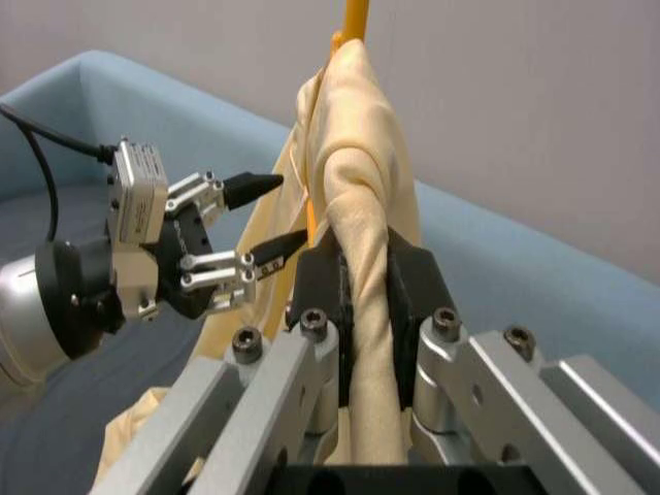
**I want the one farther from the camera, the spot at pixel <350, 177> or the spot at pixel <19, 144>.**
the spot at pixel <19, 144>

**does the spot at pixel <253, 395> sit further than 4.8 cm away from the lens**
Yes

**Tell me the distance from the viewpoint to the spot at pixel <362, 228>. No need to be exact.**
About 12 cm.

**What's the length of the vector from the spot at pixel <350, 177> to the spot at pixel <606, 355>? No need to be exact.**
I get 59 cm.

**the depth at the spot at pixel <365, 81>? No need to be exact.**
It's about 15 cm away.

